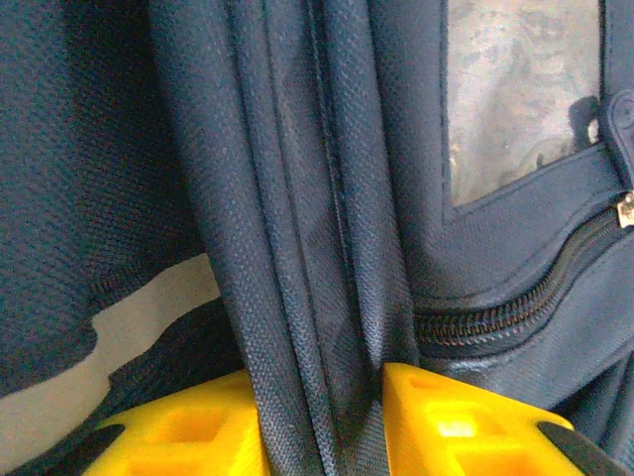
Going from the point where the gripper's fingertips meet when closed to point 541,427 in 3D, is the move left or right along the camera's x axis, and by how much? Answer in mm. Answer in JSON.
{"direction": "right", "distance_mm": 34}

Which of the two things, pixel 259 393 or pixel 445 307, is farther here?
pixel 445 307

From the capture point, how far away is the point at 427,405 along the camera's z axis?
2.68 inches

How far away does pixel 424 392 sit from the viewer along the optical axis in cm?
7.3

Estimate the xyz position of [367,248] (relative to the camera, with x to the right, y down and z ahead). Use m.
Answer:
(0.010, 0.002, 0.073)

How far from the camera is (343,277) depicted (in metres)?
0.07

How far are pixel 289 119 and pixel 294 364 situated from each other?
4.2cm

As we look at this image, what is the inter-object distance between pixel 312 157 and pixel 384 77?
0.87 inches

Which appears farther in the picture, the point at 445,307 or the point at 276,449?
the point at 445,307

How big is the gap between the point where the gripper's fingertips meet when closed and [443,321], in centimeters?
3.3

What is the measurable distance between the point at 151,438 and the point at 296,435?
2.4cm

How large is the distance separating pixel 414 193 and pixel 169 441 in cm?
6.5

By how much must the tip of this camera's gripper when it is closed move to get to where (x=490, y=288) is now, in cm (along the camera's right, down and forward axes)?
(4.3, -2.2, 0.5)

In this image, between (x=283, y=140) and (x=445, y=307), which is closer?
(x=283, y=140)

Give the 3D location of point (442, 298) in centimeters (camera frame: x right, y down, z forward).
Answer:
(3.1, 1.5, 9.3)

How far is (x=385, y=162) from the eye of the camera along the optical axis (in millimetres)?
73

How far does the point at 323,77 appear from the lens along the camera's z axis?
66 mm

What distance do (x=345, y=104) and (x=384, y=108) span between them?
13 millimetres

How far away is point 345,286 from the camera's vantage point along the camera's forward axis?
7.5cm

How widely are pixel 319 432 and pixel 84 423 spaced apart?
0.04 metres

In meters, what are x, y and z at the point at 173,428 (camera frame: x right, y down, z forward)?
(-0.025, 0.034, 0.068)

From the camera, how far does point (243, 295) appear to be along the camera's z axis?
6.2 cm

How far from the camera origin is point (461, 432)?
0.07m

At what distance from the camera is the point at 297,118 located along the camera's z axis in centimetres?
6.5
